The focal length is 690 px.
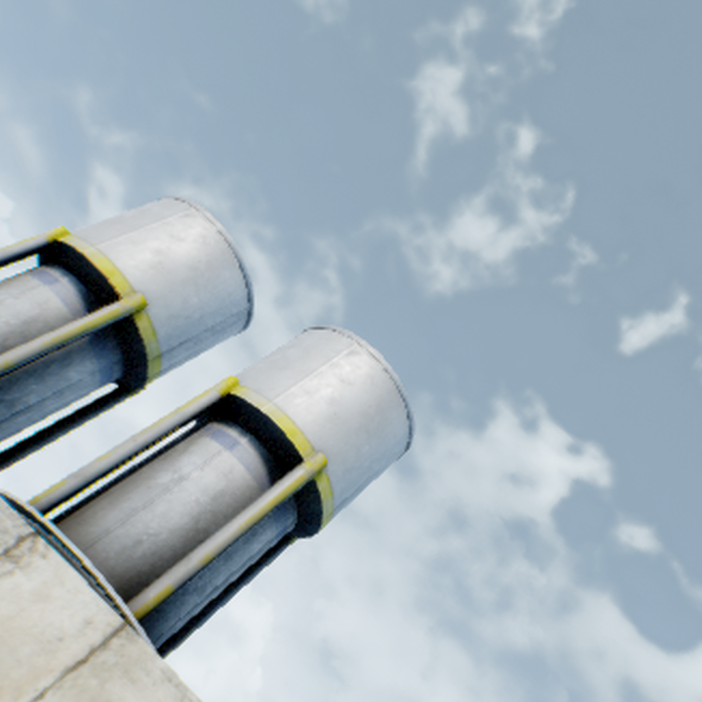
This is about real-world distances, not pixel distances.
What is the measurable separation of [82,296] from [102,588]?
23.7ft

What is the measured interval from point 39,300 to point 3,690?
38.8 feet

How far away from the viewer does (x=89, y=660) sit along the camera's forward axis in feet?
20.9

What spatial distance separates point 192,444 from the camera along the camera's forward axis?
15.2 m

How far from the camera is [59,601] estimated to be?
664 cm

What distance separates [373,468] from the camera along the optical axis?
54.7ft

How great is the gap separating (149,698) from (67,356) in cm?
1165

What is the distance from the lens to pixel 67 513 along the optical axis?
14142 millimetres

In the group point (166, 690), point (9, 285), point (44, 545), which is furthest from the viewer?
point (9, 285)

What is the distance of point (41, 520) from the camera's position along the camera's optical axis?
12497 mm

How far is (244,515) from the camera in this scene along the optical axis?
1397cm

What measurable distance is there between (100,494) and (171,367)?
4893mm

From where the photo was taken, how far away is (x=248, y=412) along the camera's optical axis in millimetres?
15431

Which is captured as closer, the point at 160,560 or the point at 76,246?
the point at 160,560

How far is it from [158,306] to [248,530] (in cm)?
623

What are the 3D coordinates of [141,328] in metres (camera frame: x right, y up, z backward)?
(-4.68, 0.53, -17.22)

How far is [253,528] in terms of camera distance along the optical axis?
1479cm

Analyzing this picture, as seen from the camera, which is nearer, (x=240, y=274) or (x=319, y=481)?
(x=319, y=481)

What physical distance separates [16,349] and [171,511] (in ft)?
15.5

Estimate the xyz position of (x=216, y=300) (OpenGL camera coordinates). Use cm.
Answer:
(-326, 129, -1853)

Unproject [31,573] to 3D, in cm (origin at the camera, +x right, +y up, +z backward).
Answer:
(-273, -196, -676)

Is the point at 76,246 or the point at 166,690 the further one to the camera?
the point at 76,246

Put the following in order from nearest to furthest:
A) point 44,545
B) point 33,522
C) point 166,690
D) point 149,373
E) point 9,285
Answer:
point 166,690
point 44,545
point 33,522
point 9,285
point 149,373
